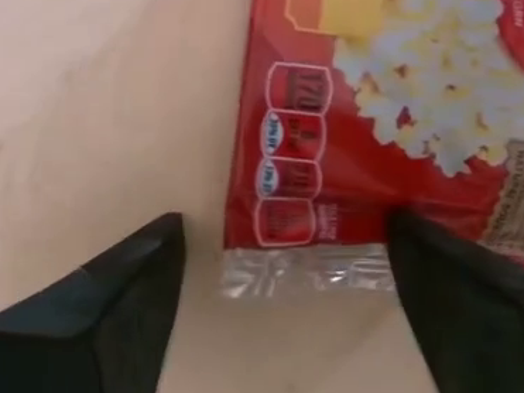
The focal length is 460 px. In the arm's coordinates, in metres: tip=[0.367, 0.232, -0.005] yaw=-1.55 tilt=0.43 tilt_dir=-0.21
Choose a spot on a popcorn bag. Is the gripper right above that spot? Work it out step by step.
Popcorn bag: at (463, 75)
Going straight down, the gripper lands at: (291, 238)
Gap right in the image ~ 0.032 m
Gap up in the image ~ 0.034 m
Image right, in the arm's axes = (cos(yaw), sin(yaw)) = (cos(-1.55), sin(-1.55)) = (0.021, -1.000)
Image up, in the arm's axes = (-sin(yaw), cos(yaw)) = (1.000, 0.021)
Move = gap right * image right + gap up * image up = 0.032 * (0.021, -1.000) + 0.034 * (1.000, 0.021) = (0.035, -0.031) m
Target = tip + move = (0.367, 0.232) + (0.035, -0.031) = (0.402, 0.201) m
Length of the move = sqrt(0.035**2 + (-0.031)**2) = 0.047 m
Lined up (within 0.02 m)? 0.047 >= 0.02, so no
